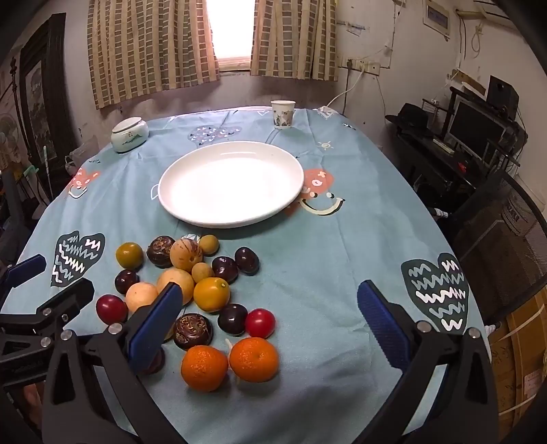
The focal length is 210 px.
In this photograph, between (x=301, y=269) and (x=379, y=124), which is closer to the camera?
(x=301, y=269)

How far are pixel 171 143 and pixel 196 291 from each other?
0.490 meters

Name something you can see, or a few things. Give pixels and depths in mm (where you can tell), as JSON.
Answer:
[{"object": "tomato", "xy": [260, 323], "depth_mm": 185}, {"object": "mesh chair", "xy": [506, 232]}, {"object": "white oval plate", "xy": [232, 184], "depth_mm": 371}, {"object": "monitor", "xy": [475, 130]}]

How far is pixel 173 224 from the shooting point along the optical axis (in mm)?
309

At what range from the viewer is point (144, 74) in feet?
2.753

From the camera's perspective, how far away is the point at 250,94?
42.16 inches

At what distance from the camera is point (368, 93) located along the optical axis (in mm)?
1030

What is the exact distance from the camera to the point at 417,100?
998 millimetres

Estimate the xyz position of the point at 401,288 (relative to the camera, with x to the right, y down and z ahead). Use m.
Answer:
(0.166, 0.083, 0.221)

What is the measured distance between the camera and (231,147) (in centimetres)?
43.6

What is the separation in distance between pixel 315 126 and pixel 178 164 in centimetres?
41.6

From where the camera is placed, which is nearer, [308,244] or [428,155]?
[308,244]

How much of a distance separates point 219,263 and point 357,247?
184 mm

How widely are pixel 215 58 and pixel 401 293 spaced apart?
1289 mm

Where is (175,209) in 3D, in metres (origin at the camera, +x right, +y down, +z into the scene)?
(-0.151, -0.022, 0.309)

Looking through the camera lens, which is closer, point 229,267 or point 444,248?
point 229,267

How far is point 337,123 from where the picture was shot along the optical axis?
589mm

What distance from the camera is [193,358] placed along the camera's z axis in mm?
141
